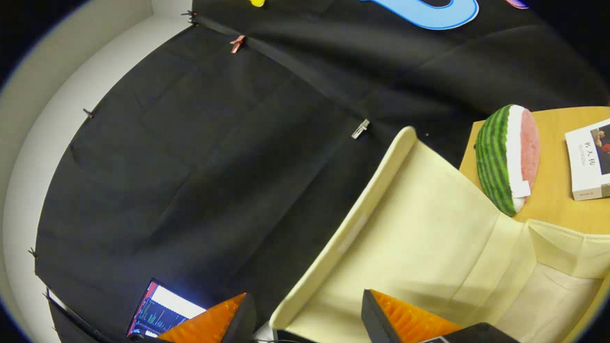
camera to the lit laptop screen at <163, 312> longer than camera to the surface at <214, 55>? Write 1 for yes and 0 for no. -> 0
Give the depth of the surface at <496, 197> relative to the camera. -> 0.353 meters
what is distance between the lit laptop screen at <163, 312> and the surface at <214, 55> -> 1.252 meters
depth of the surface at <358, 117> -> 0.975 meters
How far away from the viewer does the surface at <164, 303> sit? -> 0.527 meters
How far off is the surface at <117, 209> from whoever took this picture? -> 0.668 meters
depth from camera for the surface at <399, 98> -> 0.795 meters
